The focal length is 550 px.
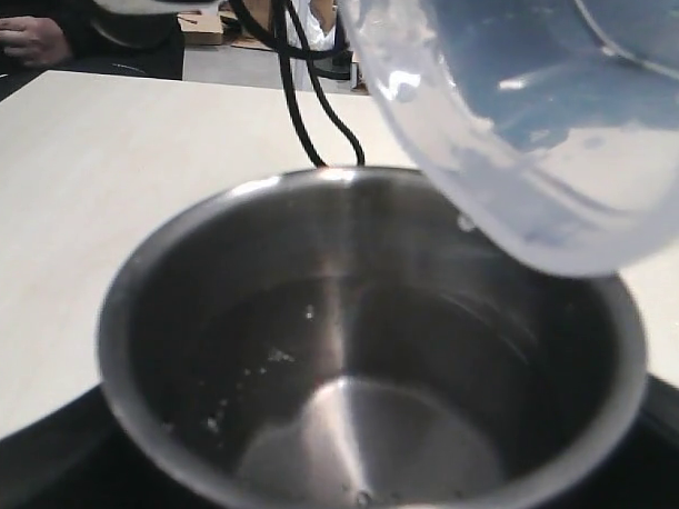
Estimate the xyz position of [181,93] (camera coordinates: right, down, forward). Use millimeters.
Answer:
(-156, -159, 539)

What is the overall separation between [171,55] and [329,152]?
72.2 cm

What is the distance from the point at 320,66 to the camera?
310.5 cm

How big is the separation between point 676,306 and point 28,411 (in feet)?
1.136

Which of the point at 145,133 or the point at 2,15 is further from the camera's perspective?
the point at 2,15

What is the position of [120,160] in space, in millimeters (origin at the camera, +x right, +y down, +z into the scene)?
(-166, -71, 415)

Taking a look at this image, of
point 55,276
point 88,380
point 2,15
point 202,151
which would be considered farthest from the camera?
point 2,15

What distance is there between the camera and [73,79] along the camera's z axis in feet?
1.763

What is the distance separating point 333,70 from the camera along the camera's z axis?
3.058m

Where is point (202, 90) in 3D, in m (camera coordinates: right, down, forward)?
(-0.139, -0.166, 0.550)

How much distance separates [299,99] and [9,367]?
388 mm

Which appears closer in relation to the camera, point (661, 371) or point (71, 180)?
point (661, 371)

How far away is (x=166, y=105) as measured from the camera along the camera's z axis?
0.511m

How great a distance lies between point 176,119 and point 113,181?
12.0 cm

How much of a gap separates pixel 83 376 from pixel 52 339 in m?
0.031

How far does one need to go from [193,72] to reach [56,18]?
2108 millimetres

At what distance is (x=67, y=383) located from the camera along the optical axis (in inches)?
9.65

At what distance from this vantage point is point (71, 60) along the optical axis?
0.827m

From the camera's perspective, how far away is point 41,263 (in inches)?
12.15

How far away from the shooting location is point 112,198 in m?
0.371

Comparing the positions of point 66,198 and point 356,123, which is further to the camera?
point 356,123

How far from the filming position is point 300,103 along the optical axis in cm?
54.7

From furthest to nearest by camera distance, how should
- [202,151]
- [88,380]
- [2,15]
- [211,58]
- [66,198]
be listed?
[211,58] > [2,15] > [202,151] > [66,198] > [88,380]
